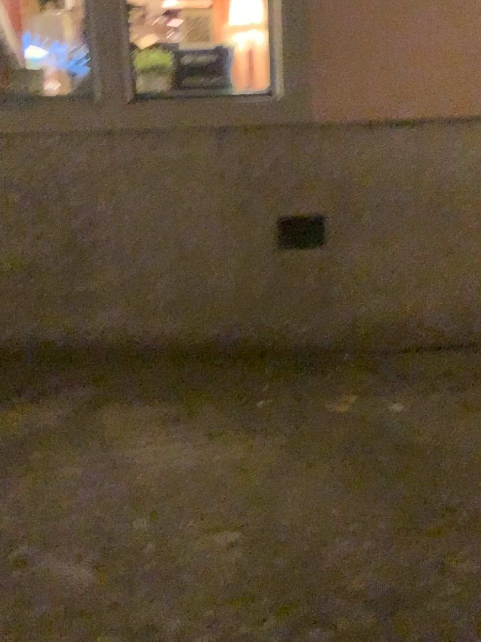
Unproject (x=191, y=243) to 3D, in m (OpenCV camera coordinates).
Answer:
(-0.29, -0.46, 4.91)

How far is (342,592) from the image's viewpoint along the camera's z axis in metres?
2.50

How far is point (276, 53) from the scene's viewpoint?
4.89m

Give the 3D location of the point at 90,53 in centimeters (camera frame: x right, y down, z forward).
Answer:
(-85, -152, 473)

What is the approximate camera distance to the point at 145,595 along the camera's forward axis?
2481 mm

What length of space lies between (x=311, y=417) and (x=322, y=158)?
174cm

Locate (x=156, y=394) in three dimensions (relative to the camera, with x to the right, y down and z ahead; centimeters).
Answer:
(-44, 39, 435)

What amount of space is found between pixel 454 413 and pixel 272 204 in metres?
1.70

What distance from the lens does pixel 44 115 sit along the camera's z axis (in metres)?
4.70

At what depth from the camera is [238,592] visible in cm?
251

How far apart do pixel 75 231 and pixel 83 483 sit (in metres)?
1.95

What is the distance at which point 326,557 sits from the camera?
2.69m

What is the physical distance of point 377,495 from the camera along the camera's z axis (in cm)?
314

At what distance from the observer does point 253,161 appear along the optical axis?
16.1 feet

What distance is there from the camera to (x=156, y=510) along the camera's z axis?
3015mm

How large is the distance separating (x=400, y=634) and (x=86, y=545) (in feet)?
3.54
